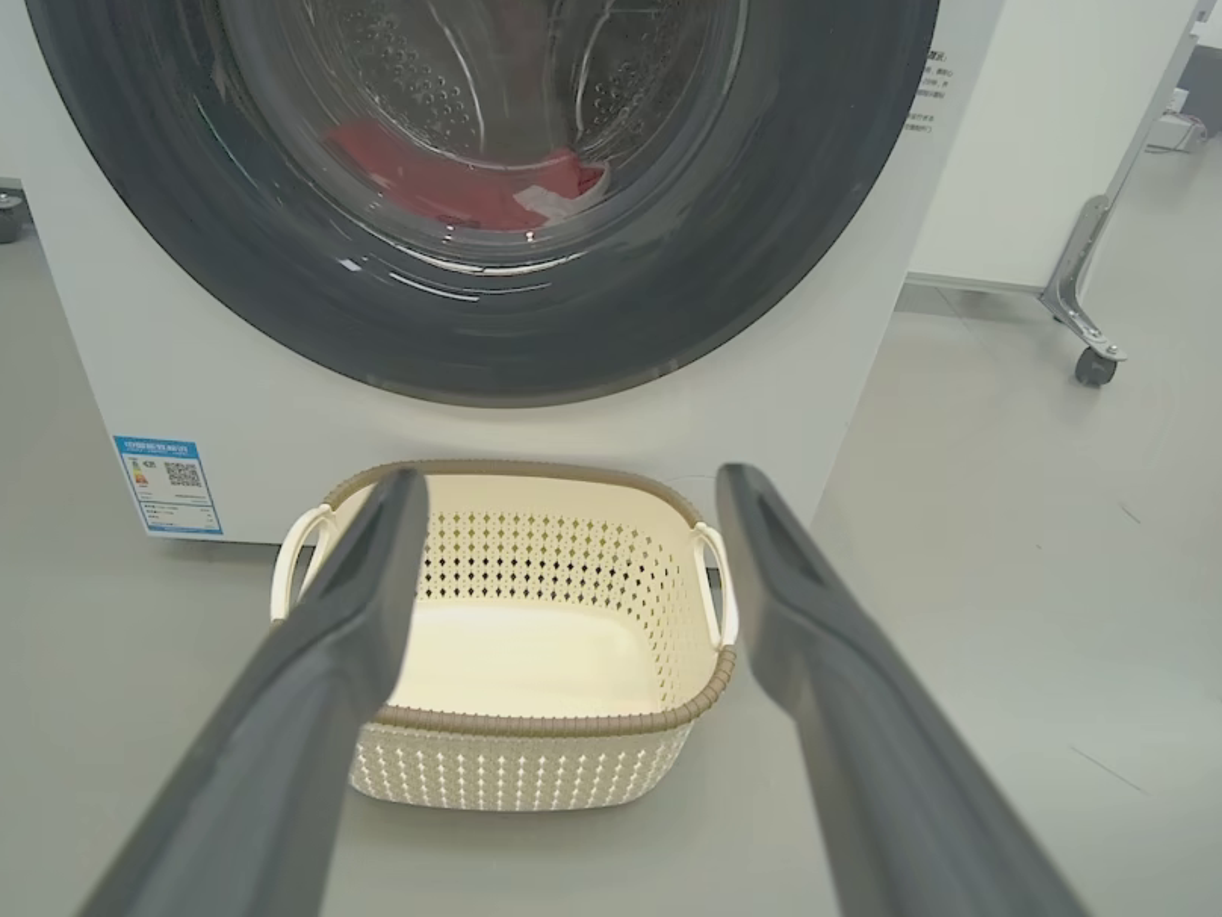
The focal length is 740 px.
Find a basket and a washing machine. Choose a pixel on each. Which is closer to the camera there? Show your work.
Basket: pixel (569, 646), depth ≈ 60.7 cm
Washing machine: pixel (481, 97), depth ≈ 50.0 cm
Comparison: 50.0 < 60.7
Closer: washing machine
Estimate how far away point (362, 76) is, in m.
0.49
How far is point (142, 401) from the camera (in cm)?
54.5
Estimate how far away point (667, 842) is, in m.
0.49
